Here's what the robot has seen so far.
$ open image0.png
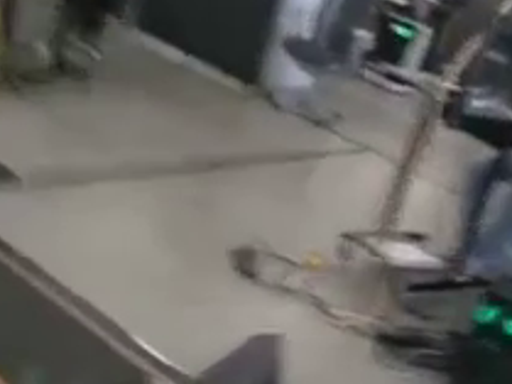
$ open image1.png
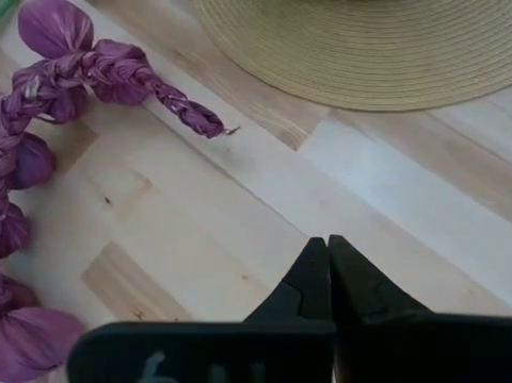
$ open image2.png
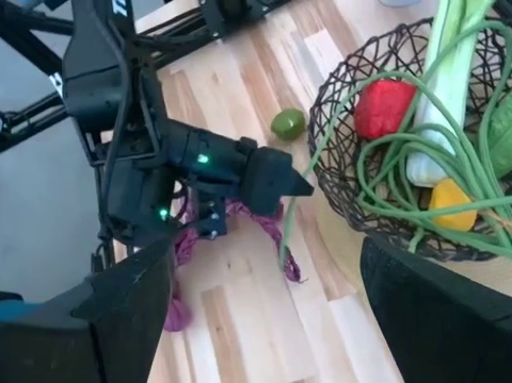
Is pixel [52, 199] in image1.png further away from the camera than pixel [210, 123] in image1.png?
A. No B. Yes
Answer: B.
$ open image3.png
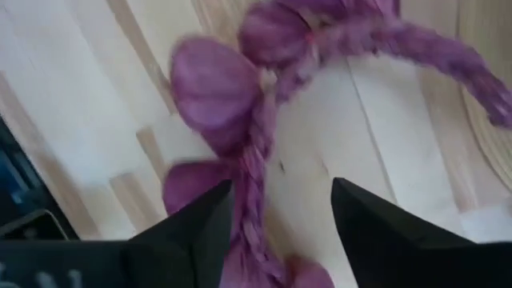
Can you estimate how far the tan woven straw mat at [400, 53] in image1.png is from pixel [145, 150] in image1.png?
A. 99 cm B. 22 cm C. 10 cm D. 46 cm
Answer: B.
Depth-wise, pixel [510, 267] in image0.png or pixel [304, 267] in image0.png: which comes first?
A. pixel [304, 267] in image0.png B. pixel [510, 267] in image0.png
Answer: B.
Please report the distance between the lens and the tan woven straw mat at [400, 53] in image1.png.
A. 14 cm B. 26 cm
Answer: B.
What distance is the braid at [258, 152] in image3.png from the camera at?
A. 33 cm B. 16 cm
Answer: B.
